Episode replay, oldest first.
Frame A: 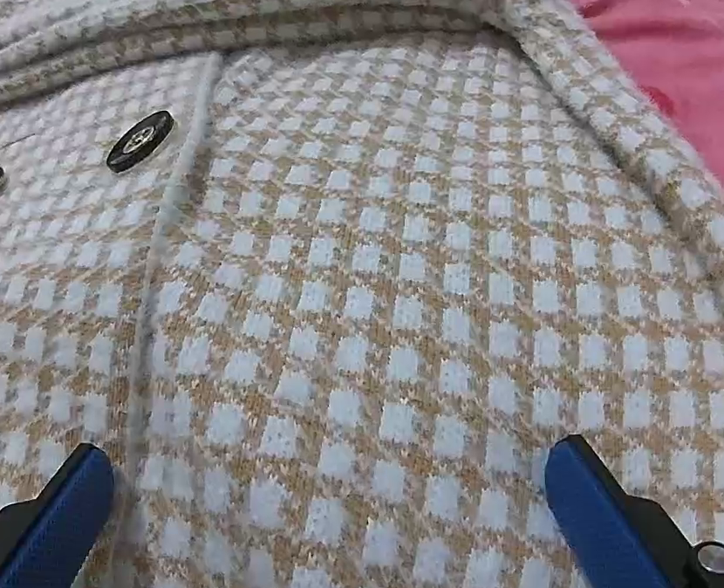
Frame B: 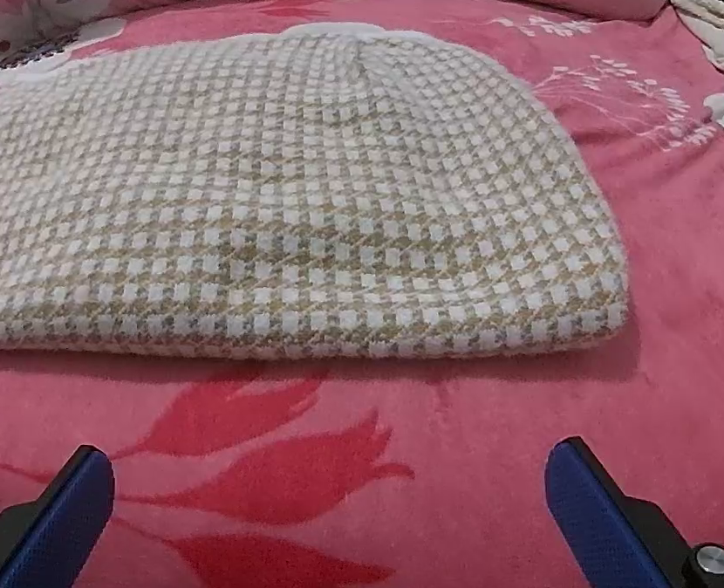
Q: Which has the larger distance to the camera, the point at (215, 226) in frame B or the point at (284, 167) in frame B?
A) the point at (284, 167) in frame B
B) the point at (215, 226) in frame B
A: A
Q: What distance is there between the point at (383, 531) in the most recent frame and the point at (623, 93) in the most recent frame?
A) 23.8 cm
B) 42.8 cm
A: B
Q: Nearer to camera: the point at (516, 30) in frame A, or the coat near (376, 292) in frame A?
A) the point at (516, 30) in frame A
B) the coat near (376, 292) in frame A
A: B
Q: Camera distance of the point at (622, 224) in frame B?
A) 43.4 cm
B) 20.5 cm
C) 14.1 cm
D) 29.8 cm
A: D
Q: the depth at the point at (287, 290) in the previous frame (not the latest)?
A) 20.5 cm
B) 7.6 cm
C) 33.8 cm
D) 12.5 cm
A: D
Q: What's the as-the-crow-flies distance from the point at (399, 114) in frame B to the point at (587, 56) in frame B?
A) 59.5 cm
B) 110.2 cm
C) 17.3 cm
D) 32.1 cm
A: D
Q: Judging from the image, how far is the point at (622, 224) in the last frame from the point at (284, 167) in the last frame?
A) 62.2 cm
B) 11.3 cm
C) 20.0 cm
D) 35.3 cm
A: C
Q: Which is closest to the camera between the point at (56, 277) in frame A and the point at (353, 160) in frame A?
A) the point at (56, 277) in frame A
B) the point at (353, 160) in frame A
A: A
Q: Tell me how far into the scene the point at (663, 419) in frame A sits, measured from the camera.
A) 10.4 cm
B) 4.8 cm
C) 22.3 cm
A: A
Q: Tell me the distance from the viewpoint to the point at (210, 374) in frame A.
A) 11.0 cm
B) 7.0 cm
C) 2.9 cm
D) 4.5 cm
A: A
